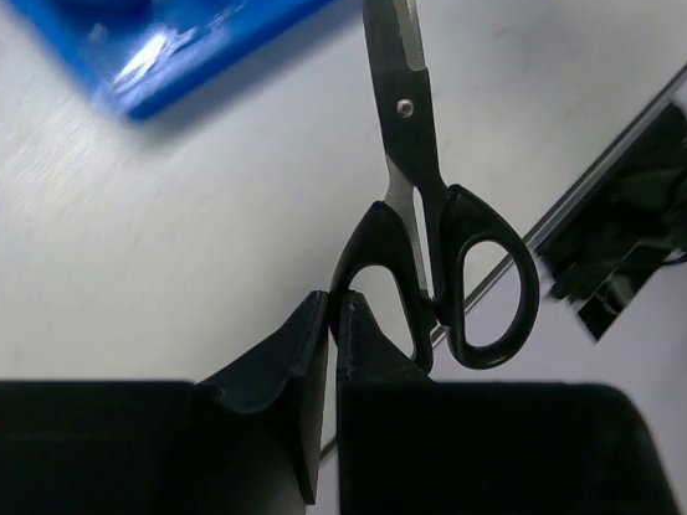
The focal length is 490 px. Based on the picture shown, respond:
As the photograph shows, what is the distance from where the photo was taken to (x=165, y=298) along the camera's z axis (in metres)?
0.331

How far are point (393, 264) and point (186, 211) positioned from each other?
22.3 centimetres

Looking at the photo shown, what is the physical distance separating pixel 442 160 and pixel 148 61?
0.218 meters

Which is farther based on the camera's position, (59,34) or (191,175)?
(191,175)

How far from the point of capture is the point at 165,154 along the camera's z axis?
0.319m

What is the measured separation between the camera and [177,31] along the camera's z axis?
304 mm

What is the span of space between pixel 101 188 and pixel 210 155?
0.071 meters

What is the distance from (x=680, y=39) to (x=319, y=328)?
1.635 ft

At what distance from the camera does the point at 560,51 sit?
1.302 feet

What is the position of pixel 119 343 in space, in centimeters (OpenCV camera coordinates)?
(-14.8, 5.7, 32.6)

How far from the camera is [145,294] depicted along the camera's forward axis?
32.7 centimetres

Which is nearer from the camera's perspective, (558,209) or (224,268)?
(224,268)

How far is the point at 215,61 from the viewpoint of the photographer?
0.990 ft

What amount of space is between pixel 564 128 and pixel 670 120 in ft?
0.382

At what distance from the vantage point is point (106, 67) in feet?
0.962

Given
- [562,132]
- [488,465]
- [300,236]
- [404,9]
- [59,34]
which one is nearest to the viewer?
[488,465]

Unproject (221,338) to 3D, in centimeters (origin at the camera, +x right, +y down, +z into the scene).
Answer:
(-8.5, 5.7, 34.6)

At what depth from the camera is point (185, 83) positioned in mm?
302

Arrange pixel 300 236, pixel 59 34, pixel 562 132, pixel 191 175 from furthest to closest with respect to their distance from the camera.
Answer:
pixel 562 132
pixel 300 236
pixel 191 175
pixel 59 34

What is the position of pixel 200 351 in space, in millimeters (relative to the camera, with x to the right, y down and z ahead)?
(-99, 66, 342)

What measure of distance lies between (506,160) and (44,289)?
0.348 m

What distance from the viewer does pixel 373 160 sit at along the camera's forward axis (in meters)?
0.361

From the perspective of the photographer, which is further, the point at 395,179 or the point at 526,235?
the point at 526,235
